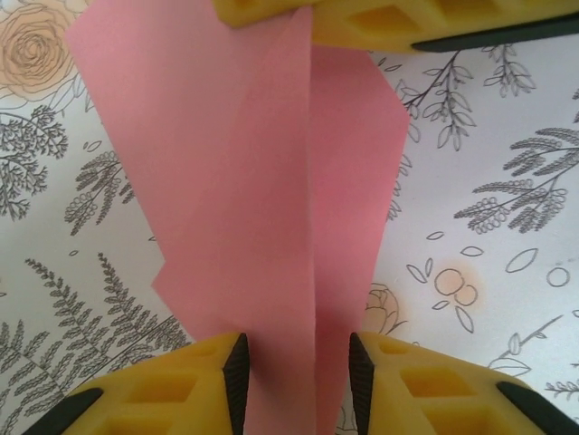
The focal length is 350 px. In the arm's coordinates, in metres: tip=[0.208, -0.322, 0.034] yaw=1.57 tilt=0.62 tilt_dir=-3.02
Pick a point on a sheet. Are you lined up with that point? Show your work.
Sheet: pixel (516, 299)
Where the gripper would land if it went straight down: (300, 343)
Offset right in the image ~ 0.066 m
Offset up in the image ~ 0.010 m
Image right, in the arm's axes = (cos(yaw), sin(yaw)) = (cos(1.57), sin(1.57)) = (0.001, 1.000)
Image up, in the arm's axes = (-sin(yaw), cos(yaw)) = (-1.000, 0.001)
Move = offset right * image right + offset up * image up = 0.066 * (0.001, 1.000) + 0.010 * (-1.000, 0.001) = (-0.010, 0.066) m
Target = tip + move = (0.208, -0.322) + (-0.010, 0.066) = (0.198, -0.256) m
Distance to move = sqrt((-0.010)**2 + 0.066**2) = 0.067 m
Lined up (within 0.02 m)? 0.067 >= 0.02, so no
